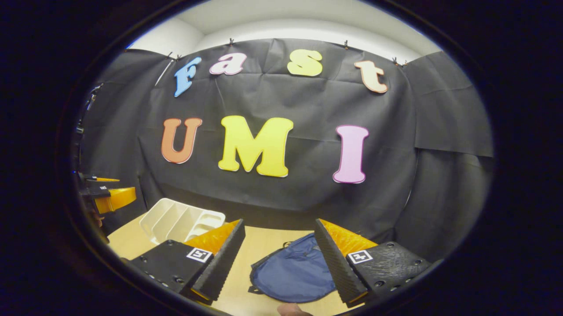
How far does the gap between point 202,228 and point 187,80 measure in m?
0.875

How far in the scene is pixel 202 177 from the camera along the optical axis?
603 mm

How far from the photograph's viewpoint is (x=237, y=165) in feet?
2.067

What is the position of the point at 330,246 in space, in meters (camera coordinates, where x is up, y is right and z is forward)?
(-0.073, 0.035, 0.082)

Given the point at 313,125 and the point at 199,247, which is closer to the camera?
the point at 199,247

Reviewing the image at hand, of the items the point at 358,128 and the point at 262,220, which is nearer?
the point at 358,128

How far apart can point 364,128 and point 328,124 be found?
179 millimetres

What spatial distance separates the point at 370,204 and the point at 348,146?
1.265 ft

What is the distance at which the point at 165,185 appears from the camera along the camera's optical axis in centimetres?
52.4

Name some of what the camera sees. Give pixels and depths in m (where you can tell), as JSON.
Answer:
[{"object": "schoolbag", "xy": [292, 274]}, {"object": "cutlery tray", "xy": [180, 219], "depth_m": 0.392}, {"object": "table", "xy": [259, 246], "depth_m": 0.523}]

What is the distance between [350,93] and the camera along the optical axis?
20.62 inches

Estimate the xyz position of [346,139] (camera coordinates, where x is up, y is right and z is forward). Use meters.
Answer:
(0.111, 0.284, 0.568)

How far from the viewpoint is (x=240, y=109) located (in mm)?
589

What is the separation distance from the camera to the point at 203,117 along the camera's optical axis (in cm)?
57.6

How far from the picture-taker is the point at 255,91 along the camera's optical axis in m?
0.564

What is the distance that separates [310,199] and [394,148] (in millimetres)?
532

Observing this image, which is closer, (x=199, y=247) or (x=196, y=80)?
(x=199, y=247)

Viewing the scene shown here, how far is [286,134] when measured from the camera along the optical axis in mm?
594
